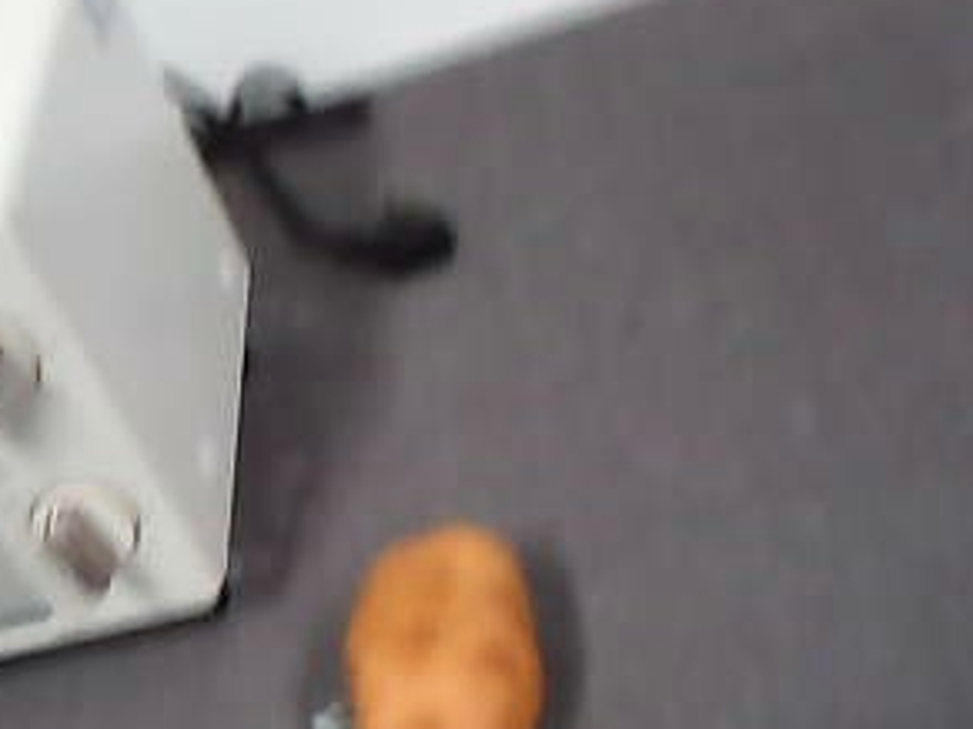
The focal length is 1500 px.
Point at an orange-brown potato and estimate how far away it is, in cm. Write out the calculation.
Position in the image: (443, 653)
Opposite edges: (352, 680), (541, 652)
Span in pixels = √((541 − 352)² + (680 − 652)²) = 191 px
Real span ≈ 5.9 cm
Distance = focal length × real span / span in pixels = 1500 × 5.9 / 191 = 46.3 cm
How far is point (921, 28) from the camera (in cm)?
70.0
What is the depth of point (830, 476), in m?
0.524
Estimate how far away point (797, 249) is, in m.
0.615
